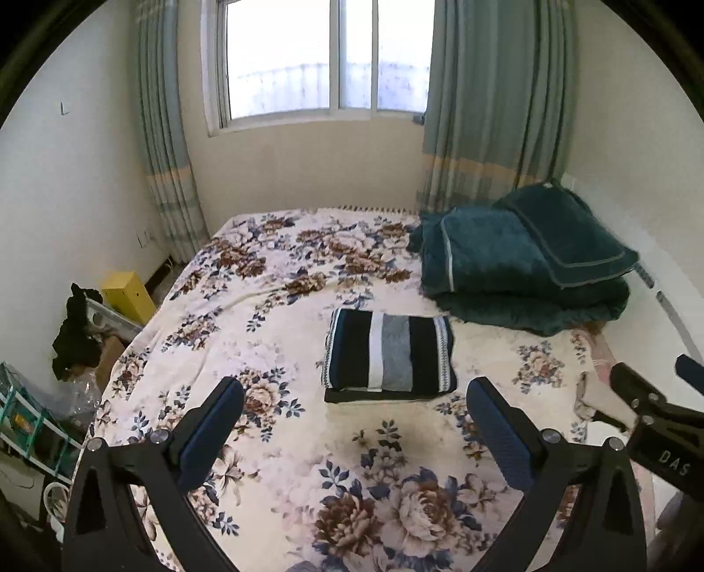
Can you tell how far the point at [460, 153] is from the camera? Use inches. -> approx. 47.4 inches
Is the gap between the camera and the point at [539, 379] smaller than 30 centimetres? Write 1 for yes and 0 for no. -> 0
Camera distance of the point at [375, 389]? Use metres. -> approx. 0.544 metres
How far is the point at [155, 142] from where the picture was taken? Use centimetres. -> approx. 115.6 centimetres
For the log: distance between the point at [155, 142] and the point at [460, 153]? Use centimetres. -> approx. 186.4 centimetres
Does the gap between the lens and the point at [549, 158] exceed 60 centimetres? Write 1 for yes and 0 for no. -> 1
